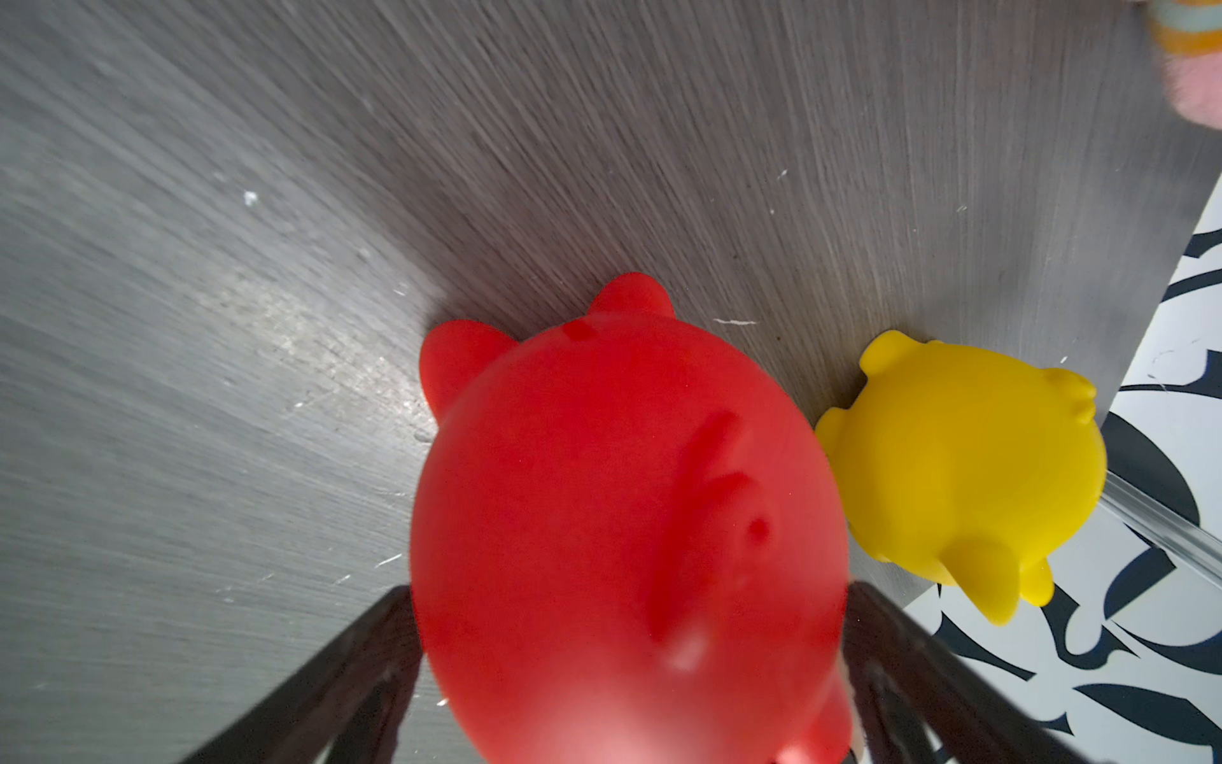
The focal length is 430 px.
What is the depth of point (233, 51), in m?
0.085
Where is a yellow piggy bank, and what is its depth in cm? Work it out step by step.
Position in the image: (965, 444)
Edges: (905, 568), (1008, 357)
Apparent size = sqrt((1008 - 905)**2 + (568 - 357)**2) = 235 px
Physical size ~ 10.4 cm
Distance from the camera = focal length * physical size / apparent size = 430 * 10.4 / 235 = 19.0 cm
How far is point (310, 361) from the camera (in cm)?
12.2
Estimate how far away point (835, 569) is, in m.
0.084
